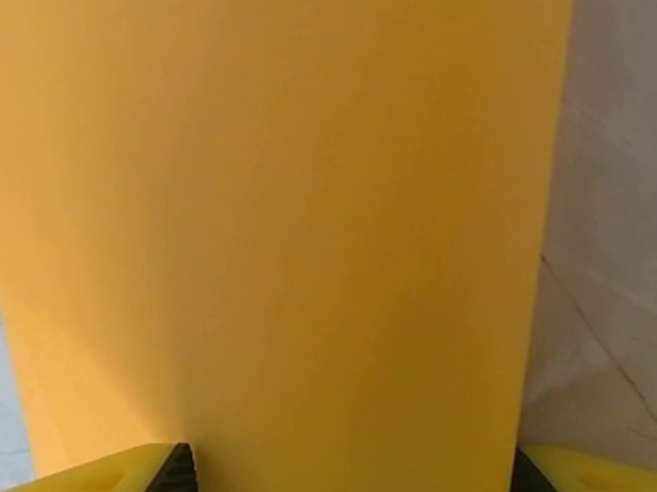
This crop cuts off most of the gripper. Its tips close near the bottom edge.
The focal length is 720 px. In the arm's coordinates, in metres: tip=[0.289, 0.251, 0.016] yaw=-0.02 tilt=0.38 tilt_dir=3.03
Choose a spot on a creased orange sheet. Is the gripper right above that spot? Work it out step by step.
Creased orange sheet: at (242, 57)
Spot straight below the gripper: (351, 478)
Gap right in the image ≈ -0.012 m
Gap up in the image ≈ 0.055 m
Image right, in the arm's axes = (cos(yaw), sin(yaw)) = (cos(-0.02), sin(-0.02)) = (1.000, -0.020)
Image up, in the arm's axes = (-sin(yaw), cos(yaw)) = (0.020, 1.000)
Move = gap right × image right + gap up × image up = -0.012 × (1.000, -0.020) + 0.055 × (0.020, 1.000) = (-0.011, 0.055) m
Target = tip + move = (0.289, 0.251) + (-0.011, 0.055) = (0.278, 0.306) m
Distance to move = √((-0.011)² + 0.055²) = 0.056 m
Lined up (within 0.02 m)? 0.056 ≥ 0.02, so no
